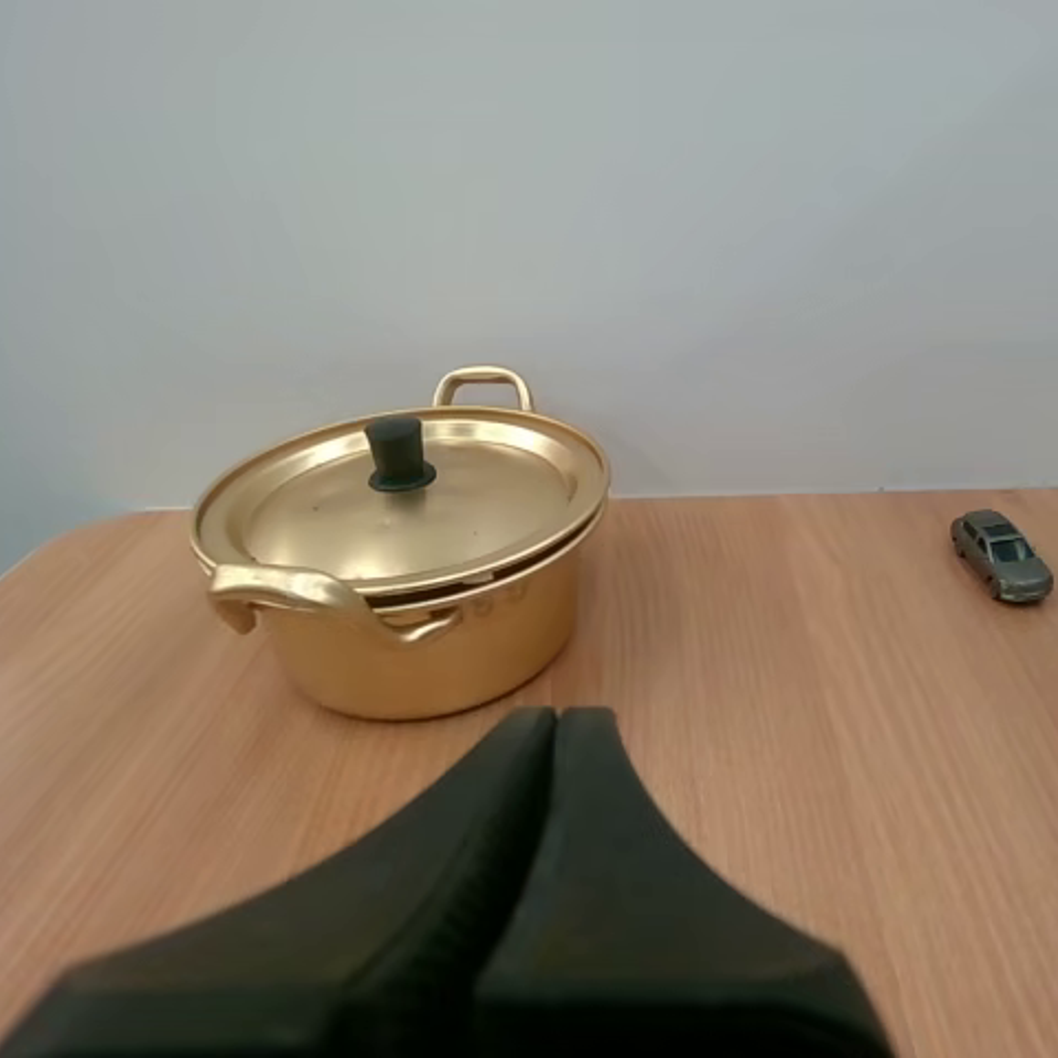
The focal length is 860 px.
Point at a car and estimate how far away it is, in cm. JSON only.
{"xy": [995, 549], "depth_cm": 40.9}
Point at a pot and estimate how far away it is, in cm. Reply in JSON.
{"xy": [402, 549], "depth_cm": 31.4}
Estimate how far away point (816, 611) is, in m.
0.40
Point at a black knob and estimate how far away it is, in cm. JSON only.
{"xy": [397, 439], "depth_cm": 34.2}
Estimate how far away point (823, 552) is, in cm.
44.7
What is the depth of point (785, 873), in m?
0.27
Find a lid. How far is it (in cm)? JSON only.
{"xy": [446, 494], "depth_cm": 34.8}
